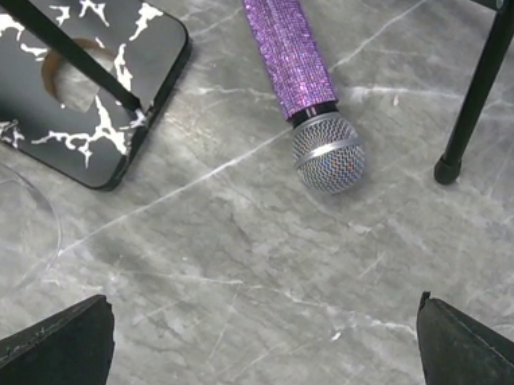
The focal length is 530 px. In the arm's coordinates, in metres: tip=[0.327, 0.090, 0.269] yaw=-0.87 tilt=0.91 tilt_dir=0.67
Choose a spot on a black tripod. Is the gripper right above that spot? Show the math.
Black tripod: pixel (507, 3)
Where the gripper would land: (267, 279)
Offset right in the picture ≈ 0.121 m
Offset up in the picture ≈ 0.142 m
Picture right, in the arm's axes = (cos(yaw), sin(yaw)) = (cos(-0.87), sin(-0.87)) = (0.645, -0.764)
Picture up, in the arm's axes = (-sin(yaw), cos(yaw)) = (0.764, 0.645)
Move = offset right × picture right + offset up × picture up = 0.121 × (0.645, -0.764) + 0.142 × (0.764, 0.645) = (0.187, -0.001) m
Target = tip + move = (0.327, 0.090) + (0.187, -0.001) = (0.514, 0.089) m
Length of the move = √(0.187² + (-0.001)²) = 0.187 m
Lined up (within 0.02 m)? 0.187 ≥ 0.02, so no
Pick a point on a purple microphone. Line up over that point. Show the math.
Purple microphone: pixel (328, 146)
Where the gripper would land: (267, 279)
Offset right in the picture ≈ 0.042 m
Offset up in the picture ≈ 0.092 m
Picture right, in the arm's axes = (cos(yaw), sin(yaw)) = (cos(-0.87), sin(-0.87)) = (0.645, -0.764)
Picture up, in the arm's axes = (-sin(yaw), cos(yaw)) = (0.764, 0.645)
Move = offset right × picture right + offset up × picture up = 0.042 × (0.645, -0.764) + 0.092 × (0.764, 0.645) = (0.097, 0.027) m
Target = tip + move = (0.327, 0.090) + (0.097, 0.027) = (0.424, 0.117) m
Length of the move = √(0.097² + 0.027²) = 0.101 m
Already lined up (within 0.02 m)? 0.101 ≥ 0.02, so no
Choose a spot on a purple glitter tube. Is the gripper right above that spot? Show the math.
Purple glitter tube: pixel (302, 81)
Where the gripper would land: (267, 279)
Offset right in the picture ≈ 0.024 m
Offset up in the picture ≈ 0.139 m
Picture right, in the arm's axes = (cos(yaw), sin(yaw)) = (cos(-0.87), sin(-0.87)) = (0.645, -0.764)
Picture up, in the arm's axes = (-sin(yaw), cos(yaw)) = (0.764, 0.645)
Move = offset right × picture right + offset up × picture up = 0.024 × (0.645, -0.764) + 0.139 × (0.764, 0.645) = (0.122, 0.071) m
Target = tip + move = (0.327, 0.090) + (0.122, 0.071) = (0.449, 0.161) m
Length of the move = √(0.122² + 0.071²) = 0.141 m
Lined up (within 0.02 m)? 0.141 ≥ 0.02, so no
